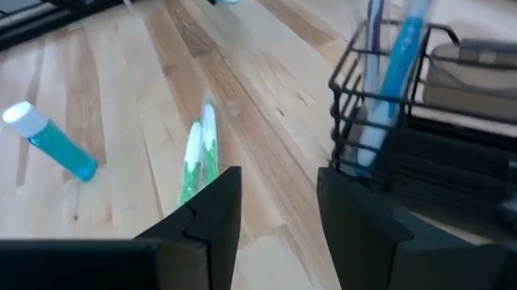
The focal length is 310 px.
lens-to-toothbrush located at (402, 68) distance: 16.6 cm
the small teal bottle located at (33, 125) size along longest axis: 9.3 cm
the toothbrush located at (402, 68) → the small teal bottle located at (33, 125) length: 27.5 cm
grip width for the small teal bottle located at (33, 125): 2.2 cm
